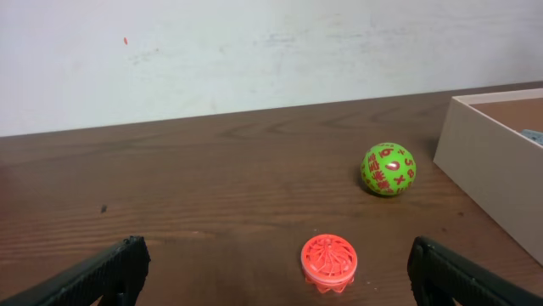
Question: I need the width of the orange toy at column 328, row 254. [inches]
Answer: Close to 2.0in.

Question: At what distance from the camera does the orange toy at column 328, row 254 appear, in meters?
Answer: 0.260m, roughly.

